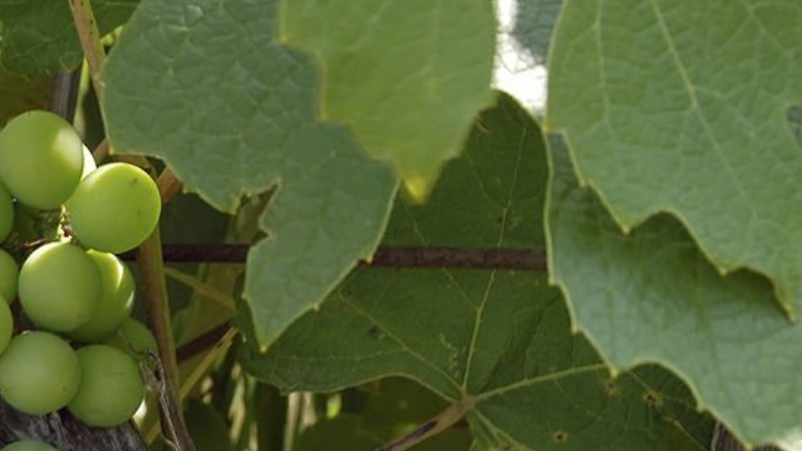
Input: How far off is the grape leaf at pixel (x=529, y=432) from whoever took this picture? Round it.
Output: approx. 15 in
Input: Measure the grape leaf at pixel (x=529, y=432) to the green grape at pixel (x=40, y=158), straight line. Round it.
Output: approx. 4 in
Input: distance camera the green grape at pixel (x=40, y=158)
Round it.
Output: approx. 13 in
